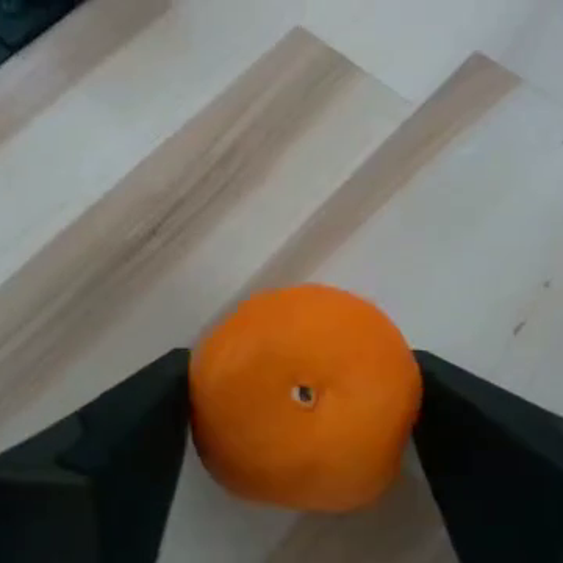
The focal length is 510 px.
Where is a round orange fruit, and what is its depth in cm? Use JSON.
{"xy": [304, 374], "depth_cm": 8.0}
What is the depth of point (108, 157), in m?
0.13
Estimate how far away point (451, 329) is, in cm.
11.2
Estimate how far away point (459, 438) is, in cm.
8.3
